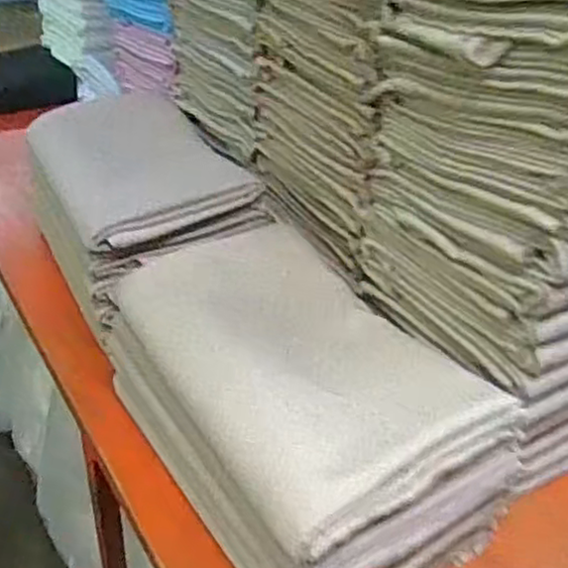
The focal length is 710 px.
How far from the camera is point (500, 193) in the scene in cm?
62.2

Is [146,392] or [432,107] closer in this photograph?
[432,107]

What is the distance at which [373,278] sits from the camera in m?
0.821

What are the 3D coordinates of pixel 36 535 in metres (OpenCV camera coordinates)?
(-0.554, 0.562, 1.545)

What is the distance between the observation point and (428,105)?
656mm

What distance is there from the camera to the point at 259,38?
36.44 inches

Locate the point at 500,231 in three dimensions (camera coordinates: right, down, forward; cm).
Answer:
(18.8, -4.5, 63.2)

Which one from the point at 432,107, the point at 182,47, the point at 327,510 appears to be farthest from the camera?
the point at 182,47

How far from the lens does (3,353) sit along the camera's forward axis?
1542mm

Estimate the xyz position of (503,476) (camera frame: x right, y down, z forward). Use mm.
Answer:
(192, 169, 625)

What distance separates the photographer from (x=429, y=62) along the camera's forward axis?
63.6 cm

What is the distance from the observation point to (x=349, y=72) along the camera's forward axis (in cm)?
77.7

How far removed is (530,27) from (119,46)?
0.948 m

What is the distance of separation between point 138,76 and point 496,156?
0.862 m

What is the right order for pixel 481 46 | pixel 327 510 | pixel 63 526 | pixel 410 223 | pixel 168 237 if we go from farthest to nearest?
pixel 63 526, pixel 168 237, pixel 410 223, pixel 481 46, pixel 327 510

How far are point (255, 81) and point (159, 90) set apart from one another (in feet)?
1.050

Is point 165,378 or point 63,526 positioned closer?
point 165,378

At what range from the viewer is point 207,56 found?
1.059 m

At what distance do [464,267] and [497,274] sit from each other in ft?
0.141

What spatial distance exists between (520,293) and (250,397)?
9.94 inches

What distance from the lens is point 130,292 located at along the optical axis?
2.507ft

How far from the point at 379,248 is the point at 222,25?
42.1cm

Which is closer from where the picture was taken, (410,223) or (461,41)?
(461,41)
